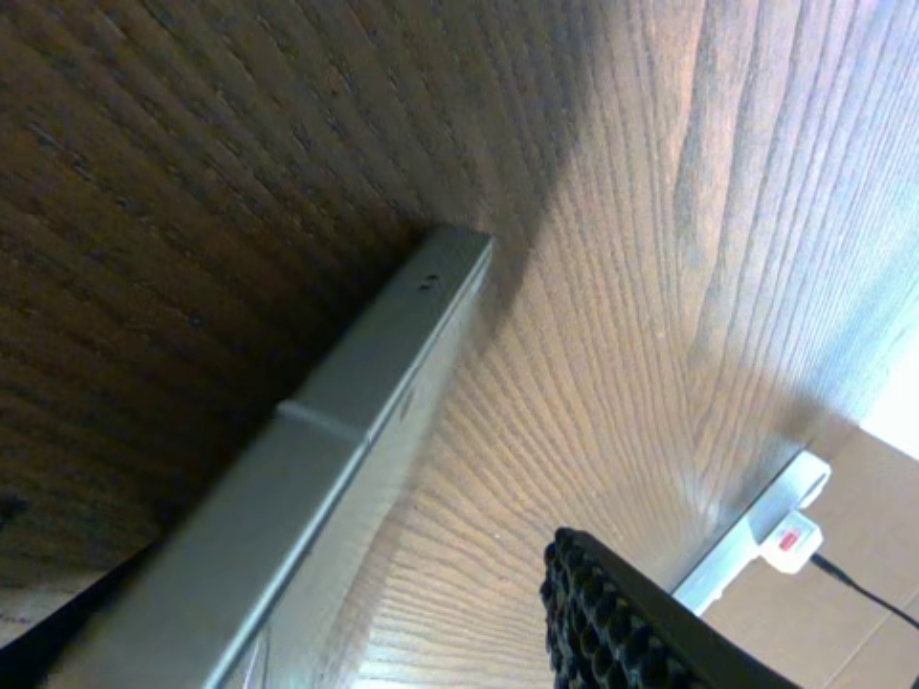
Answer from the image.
Q: I need to know whether the phone seen at (x=370, y=439) is less than 30 mm from the hand's fingertips. True or false?
A: False
